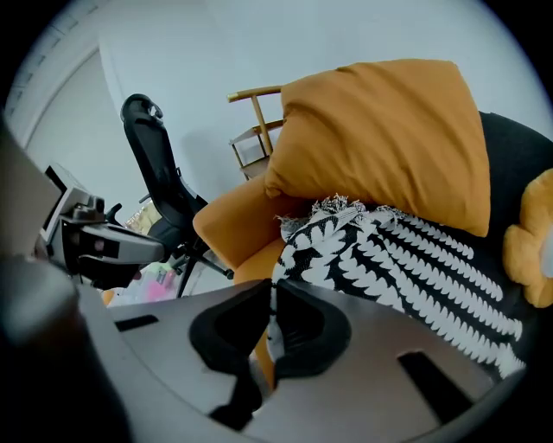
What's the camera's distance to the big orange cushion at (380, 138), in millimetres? 152 mm
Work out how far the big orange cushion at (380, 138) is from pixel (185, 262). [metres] 1.325 m
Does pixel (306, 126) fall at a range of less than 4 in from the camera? No
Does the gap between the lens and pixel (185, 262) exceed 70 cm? Yes
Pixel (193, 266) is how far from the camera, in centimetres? 81.2 cm
